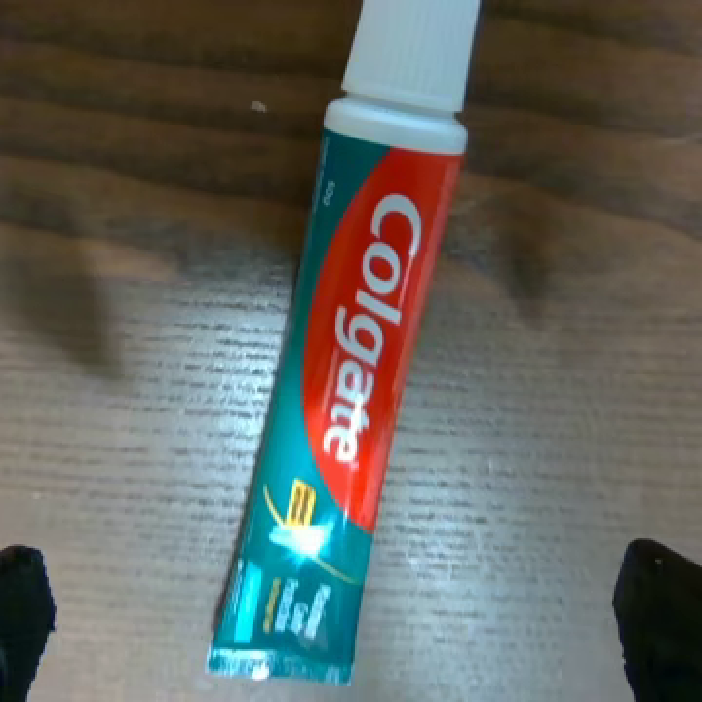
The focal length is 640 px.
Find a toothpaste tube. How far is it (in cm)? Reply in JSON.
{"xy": [396, 137], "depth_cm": 8.7}
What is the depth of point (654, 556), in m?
0.086
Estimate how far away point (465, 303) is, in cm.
11.8
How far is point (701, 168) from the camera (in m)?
0.108
